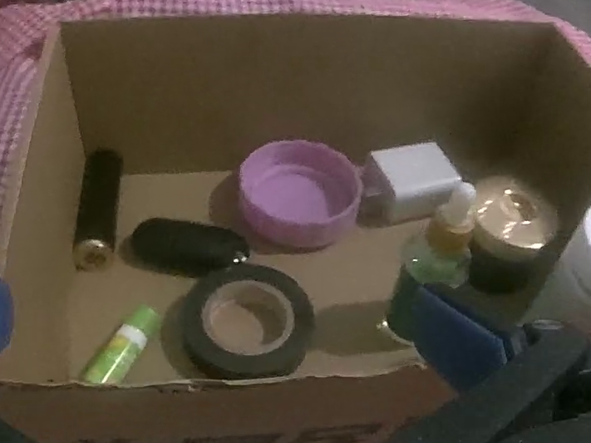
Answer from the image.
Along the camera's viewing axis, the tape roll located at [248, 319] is 30 centimetres out.
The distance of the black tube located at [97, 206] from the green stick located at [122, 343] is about 9 centimetres.
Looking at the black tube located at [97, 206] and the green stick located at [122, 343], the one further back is the black tube.
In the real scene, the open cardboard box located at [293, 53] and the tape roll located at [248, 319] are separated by 15 centimetres, point to point.
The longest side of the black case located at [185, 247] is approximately 6 centimetres.
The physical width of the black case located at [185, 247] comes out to 3 centimetres.
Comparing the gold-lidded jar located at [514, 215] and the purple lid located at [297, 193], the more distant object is the purple lid.
